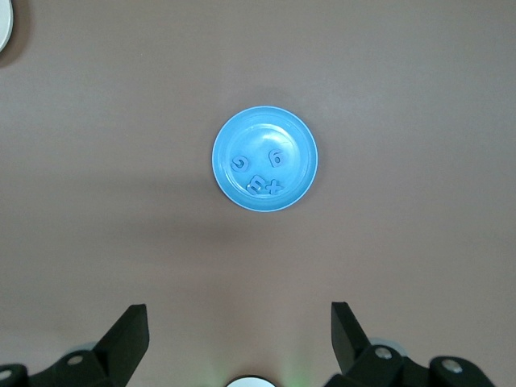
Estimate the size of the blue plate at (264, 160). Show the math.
Real size ≈ 19.7 cm
Opposite edges: (264, 106), (264, 211)
Apparent size = 211 - 106 = 105 px
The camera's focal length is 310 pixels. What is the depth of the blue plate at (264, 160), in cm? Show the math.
Depth = focal length · real size / apparent size = 310 · 19.7 / 105 = 58.2 cm
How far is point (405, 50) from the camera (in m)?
0.560
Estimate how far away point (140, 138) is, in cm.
60.8
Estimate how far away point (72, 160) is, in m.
0.622
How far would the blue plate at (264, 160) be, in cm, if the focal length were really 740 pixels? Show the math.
Depth = focal length · real size / apparent size = 740 · 19.7 / 105 = 138.8 cm
